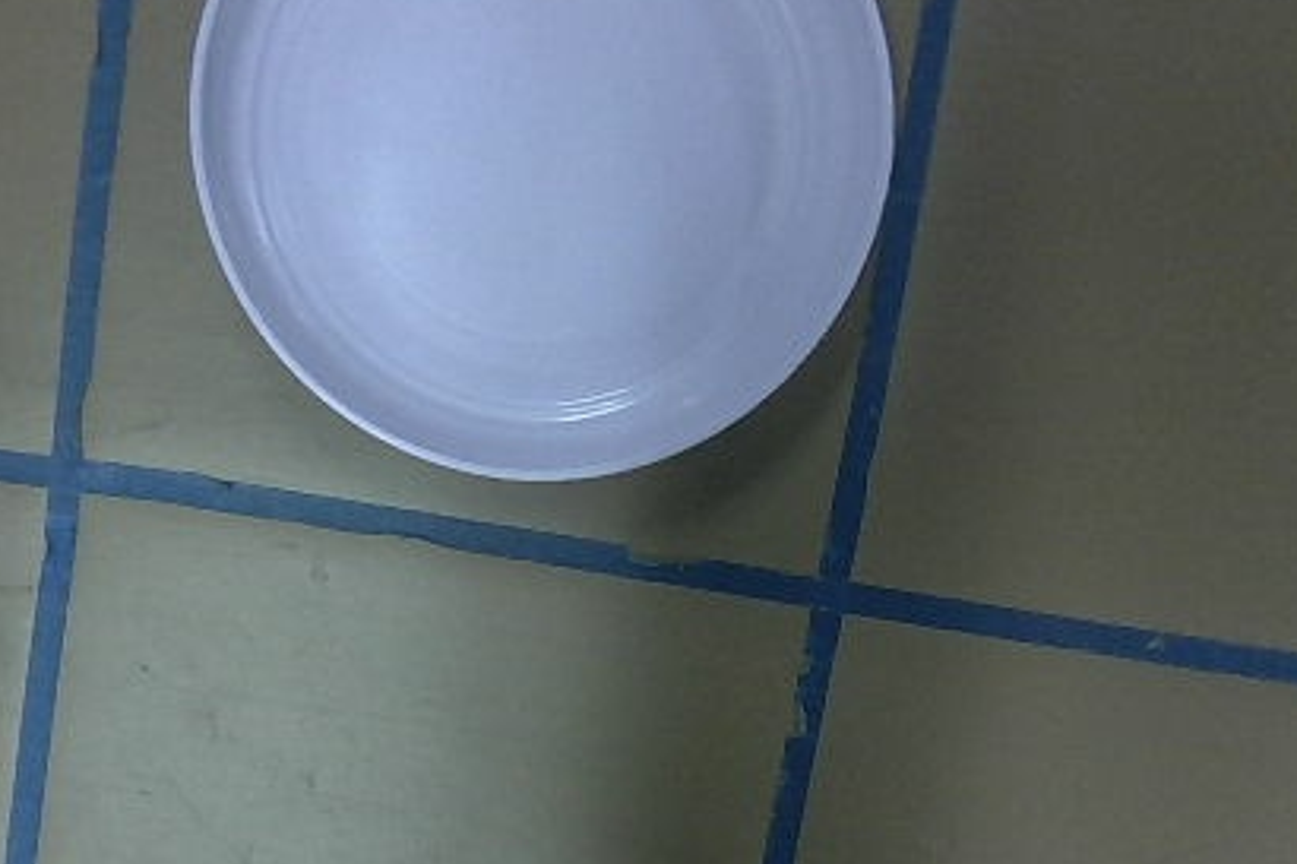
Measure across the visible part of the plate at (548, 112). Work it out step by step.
Physical size: about 20.3 cm
Opposite edges: (194, 153), (890, 153)
Size in pixels = 890 - 194 = 696 px
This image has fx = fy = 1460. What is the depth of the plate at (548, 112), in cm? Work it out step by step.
Depth = focal length * physical size / size in pixels = 1460 * 20.3 / 696 = 42.6 cm
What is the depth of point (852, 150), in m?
0.432
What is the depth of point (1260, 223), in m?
0.444
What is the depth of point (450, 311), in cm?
44.7
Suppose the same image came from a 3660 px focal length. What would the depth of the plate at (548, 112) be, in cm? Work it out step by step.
Depth = focal length * physical size / size in pixels = 3660 * 20.3 / 696 = 106.8 cm
